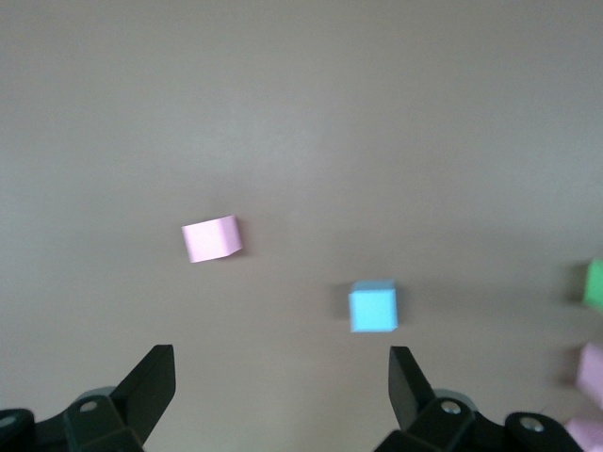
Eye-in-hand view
Tell me the along-axis distance from the gripper's tips to the spare blue cube. Measure in inches. A rough figure will do.
14 inches
is the spare blue cube on the gripper's right side
yes
